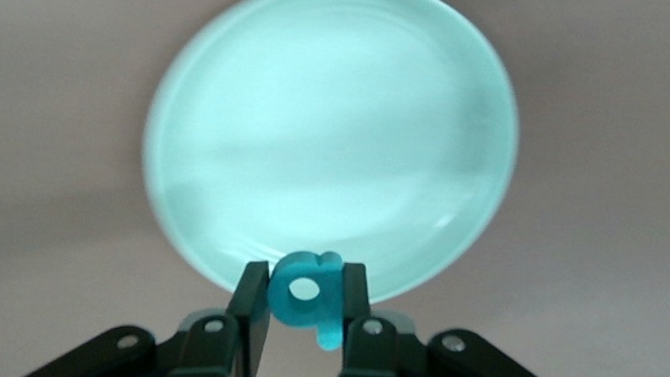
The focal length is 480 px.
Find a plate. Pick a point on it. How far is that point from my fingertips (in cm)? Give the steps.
Where the fingertips would meet: pixel (308, 291), depth ≈ 16.4 cm
Plate: pixel (338, 116), depth ≈ 26.6 cm
Ahead = object depth - fingertip depth = 26.6 - 16.4 = 10.2 cm
Right of the fingertips ≈ 1.0 cm
Down from the fingertips ≈ -6.1 cm
Straight-line distance = sqrt(ahead^2 + right^2 + down^2) = sqrt(10.2^2 + 1.0^2 + (-6.1)^2) = 11.9 cm
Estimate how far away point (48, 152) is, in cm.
25.1
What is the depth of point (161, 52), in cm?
24.0
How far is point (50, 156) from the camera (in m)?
0.252
